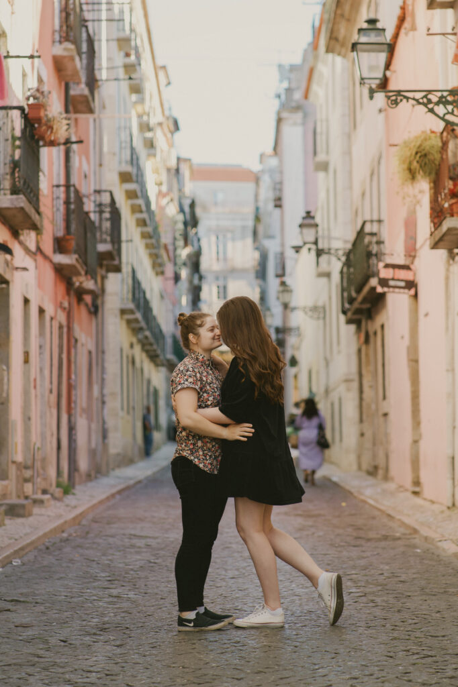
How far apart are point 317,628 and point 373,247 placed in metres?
17.2

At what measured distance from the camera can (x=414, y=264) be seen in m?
18.4

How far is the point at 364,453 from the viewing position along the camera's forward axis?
27453 millimetres

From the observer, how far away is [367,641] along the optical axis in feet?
20.0

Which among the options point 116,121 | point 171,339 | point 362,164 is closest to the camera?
point 362,164

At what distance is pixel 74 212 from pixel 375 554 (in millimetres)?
11183

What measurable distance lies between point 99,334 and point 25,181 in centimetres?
1247

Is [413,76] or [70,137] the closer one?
[413,76]

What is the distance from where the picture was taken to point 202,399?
6.47 m

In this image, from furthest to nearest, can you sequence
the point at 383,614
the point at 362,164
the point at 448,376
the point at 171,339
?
1. the point at 171,339
2. the point at 362,164
3. the point at 448,376
4. the point at 383,614

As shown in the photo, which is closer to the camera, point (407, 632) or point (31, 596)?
point (407, 632)

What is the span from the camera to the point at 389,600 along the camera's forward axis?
761 cm

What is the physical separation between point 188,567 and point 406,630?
124cm

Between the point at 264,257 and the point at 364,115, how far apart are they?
175 ft

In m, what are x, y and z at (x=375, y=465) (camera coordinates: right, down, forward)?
(3.04, 2.55, 24.47)

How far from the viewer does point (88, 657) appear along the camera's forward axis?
5820mm

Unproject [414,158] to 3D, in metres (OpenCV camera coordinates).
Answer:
(2.27, -2.26, 14.38)

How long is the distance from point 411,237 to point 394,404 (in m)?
3.95

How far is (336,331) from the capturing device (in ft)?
110

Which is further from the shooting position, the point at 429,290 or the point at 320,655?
the point at 429,290

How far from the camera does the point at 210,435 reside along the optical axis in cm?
633

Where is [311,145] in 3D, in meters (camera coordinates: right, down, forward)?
(4.08, -9.84, 58.28)

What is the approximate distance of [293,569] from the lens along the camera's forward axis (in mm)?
9508
